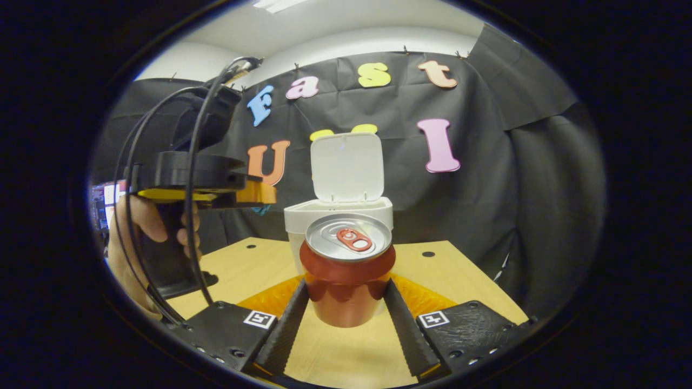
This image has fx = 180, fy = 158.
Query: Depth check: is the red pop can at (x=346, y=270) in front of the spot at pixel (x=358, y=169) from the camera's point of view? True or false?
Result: True
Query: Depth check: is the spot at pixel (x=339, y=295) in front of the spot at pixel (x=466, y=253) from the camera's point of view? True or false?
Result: True
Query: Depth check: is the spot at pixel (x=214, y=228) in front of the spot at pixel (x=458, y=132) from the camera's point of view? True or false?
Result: False
